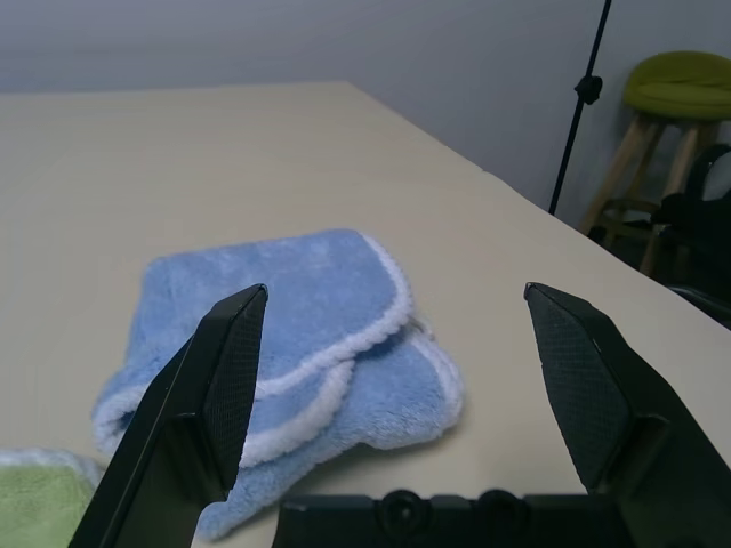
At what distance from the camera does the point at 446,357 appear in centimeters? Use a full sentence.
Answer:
The point at 446,357 sits 22.2 centimetres from the camera.
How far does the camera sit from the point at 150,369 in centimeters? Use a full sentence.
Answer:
In this image, the depth of the point at 150,369 is roughly 16.5 centimetres.
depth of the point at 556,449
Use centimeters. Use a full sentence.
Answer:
From where the picture was taken, the point at 556,449 is about 21.3 centimetres away.
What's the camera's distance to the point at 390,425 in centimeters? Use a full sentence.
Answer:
In this image, the depth of the point at 390,425 is roughly 19.0 centimetres.
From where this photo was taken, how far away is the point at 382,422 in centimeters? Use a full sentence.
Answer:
The camera sees the point at 382,422 at a depth of 18.8 centimetres.
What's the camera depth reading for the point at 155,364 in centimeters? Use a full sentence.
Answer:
The point at 155,364 lies at roughly 16.7 centimetres from the camera.
